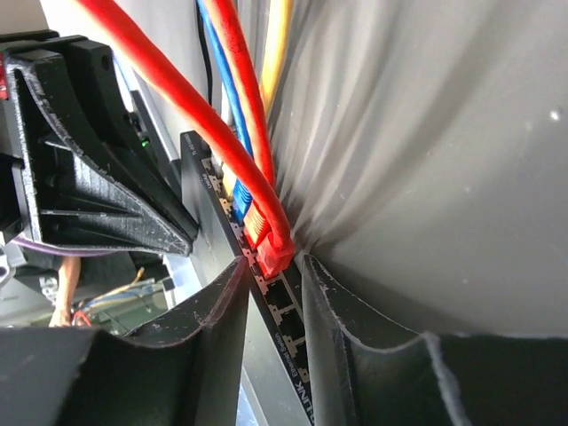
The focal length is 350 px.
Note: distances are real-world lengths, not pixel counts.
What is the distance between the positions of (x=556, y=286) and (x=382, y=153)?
0.156ft

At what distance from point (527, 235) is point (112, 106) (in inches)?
8.00

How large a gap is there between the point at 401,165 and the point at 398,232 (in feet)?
0.063

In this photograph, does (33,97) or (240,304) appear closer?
(240,304)

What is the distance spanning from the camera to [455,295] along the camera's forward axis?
0.085 meters

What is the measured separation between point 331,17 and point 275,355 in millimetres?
131

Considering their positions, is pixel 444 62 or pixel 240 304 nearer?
pixel 444 62

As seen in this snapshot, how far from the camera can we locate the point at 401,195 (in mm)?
91

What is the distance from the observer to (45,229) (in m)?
0.191

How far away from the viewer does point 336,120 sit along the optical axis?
105mm

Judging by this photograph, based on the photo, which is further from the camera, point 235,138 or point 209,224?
point 209,224

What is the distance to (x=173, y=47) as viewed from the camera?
0.789ft

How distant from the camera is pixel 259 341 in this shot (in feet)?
0.561

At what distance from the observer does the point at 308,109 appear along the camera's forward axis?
11.7 cm

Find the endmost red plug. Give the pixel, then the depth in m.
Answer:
[271,254], 0.141 m

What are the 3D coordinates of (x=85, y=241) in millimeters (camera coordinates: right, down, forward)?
(-116, 15, 201)

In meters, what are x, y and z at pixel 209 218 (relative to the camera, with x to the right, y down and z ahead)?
(-0.041, 0.002, 0.190)

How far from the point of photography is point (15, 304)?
0.764m
